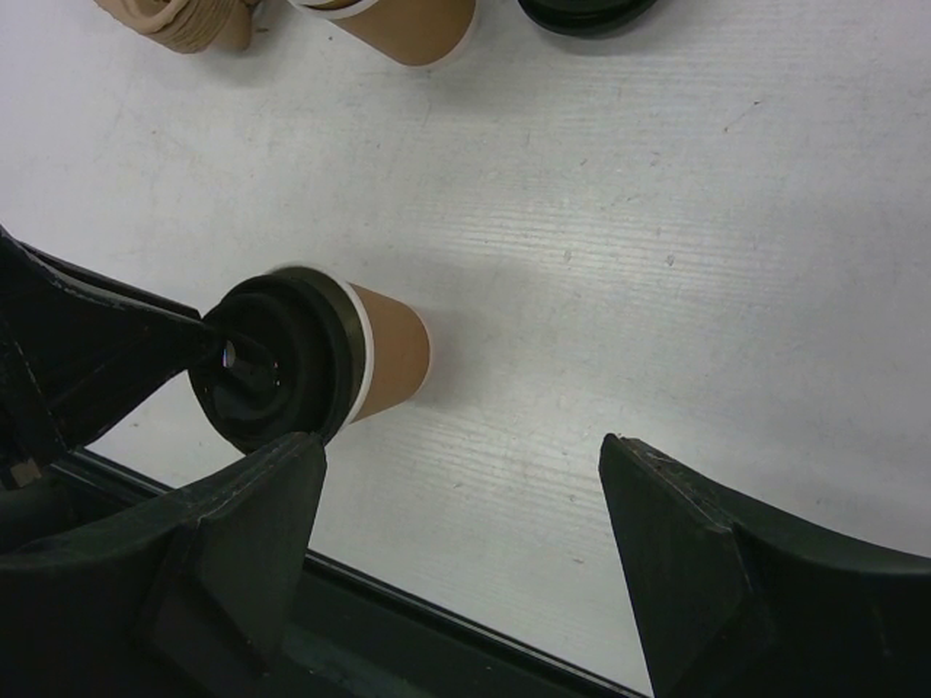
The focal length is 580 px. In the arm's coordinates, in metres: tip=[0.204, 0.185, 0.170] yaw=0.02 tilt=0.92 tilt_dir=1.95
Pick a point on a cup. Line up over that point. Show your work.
Cup: at (346, 349)
Spot straight below the gripper: (589, 373)
Error right in the picture: about -0.086 m
Error up in the picture: about 0.014 m
Picture right, in the arm's axes = (cos(yaw), sin(yaw)) = (cos(0.02), sin(0.02)) = (1.000, 0.020)
Picture up, in the arm's axes = (-sin(yaw), cos(yaw)) = (-0.020, 1.000)
Move = error right * picture right + error up * picture up = -0.086 * (1.000, 0.020) + 0.014 * (-0.020, 1.000) = (-0.086, 0.012) m
New position = tip + move = (0.204, 0.185) + (-0.086, 0.012) = (0.118, 0.197) m
Length of the move = sqrt((-0.086)^2 + 0.012^2) = 0.087 m
Lined up before moving (within 0.02 m)? 0.087 >= 0.02, so no
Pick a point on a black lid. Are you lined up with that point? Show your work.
Black lid: at (280, 323)
Spot straight below the gripper: (589, 373)
Error right in the picture: about -0.111 m
Error up in the picture: about 0.025 m
Picture right, in the arm's axes = (cos(yaw), sin(yaw)) = (cos(0.02), sin(0.02)) = (1.000, 0.020)
Picture up, in the arm's axes = (-sin(yaw), cos(yaw)) = (-0.020, 1.000)
Move = error right * picture right + error up * picture up = -0.111 * (1.000, 0.020) + 0.025 * (-0.020, 1.000) = (-0.112, 0.023) m
New position = tip + move = (0.204, 0.185) + (-0.112, 0.023) = (0.092, 0.208) m
Length of the move = sqrt((-0.112)^2 + 0.023^2) = 0.114 m
Lined up (within 0.02 m)? 0.114 >= 0.02, so no
